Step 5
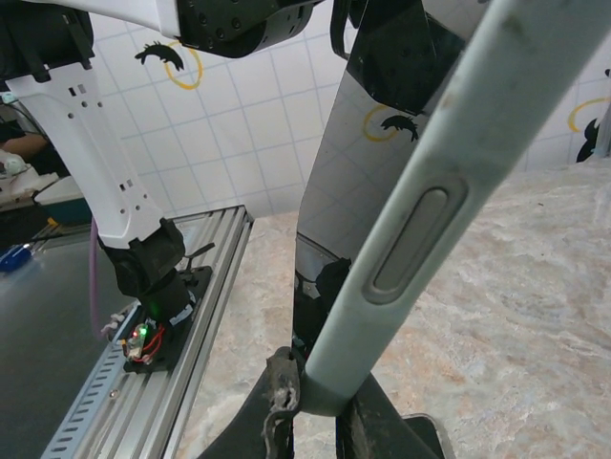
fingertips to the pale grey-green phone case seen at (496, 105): 7.4 centimeters.
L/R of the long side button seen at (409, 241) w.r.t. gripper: Right.
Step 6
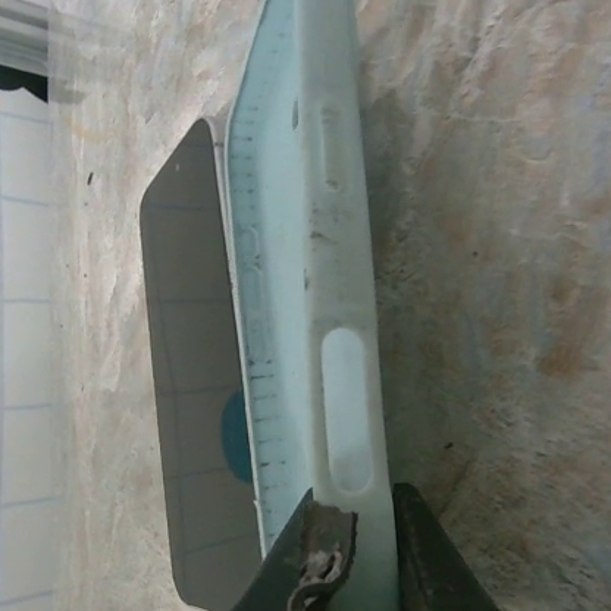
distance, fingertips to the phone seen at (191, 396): 10.2 centimeters.
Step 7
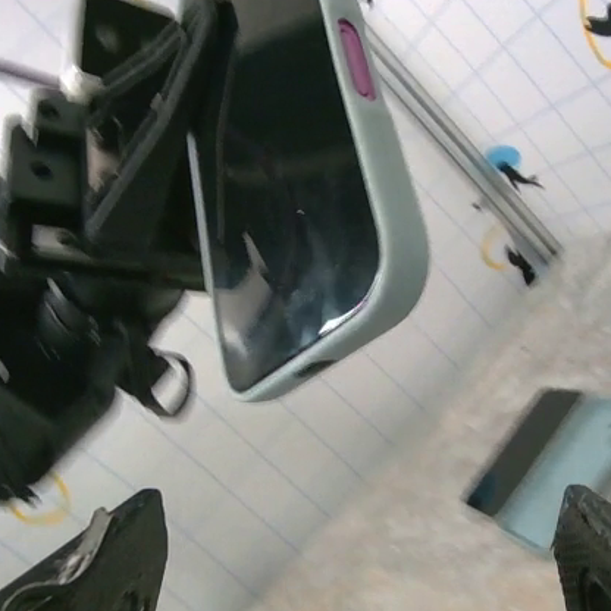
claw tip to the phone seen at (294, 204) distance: 6.5 centimeters.
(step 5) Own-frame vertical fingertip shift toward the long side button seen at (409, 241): Up.
